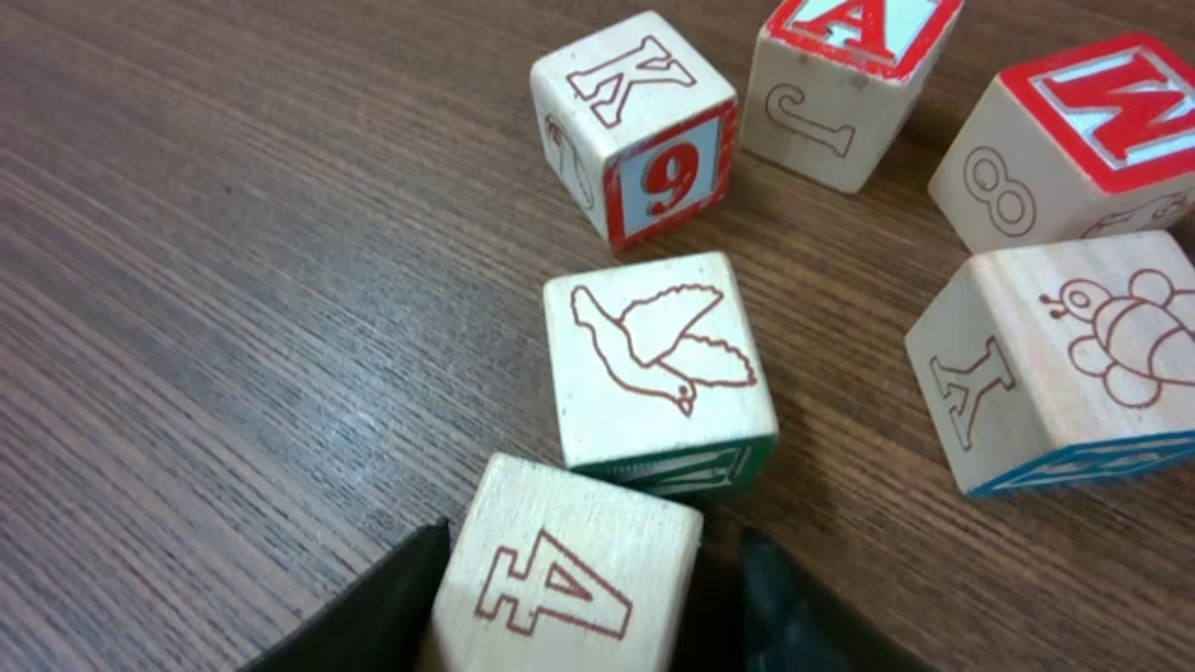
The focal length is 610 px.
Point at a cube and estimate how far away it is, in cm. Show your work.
Pixel: (637, 103)
Opposite edges: (595, 35), (687, 217)
Size in the image = sqrt((687 - 595)**2 + (217 - 35)**2) = 204 px
Physical size ~ 4.1 cm
Distance from the camera = focal length * physical size / size in the image = 610 * 4.1 / 204 = 12.3 cm
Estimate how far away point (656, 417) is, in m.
0.084
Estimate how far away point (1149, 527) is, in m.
0.099
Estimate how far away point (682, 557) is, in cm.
7.5
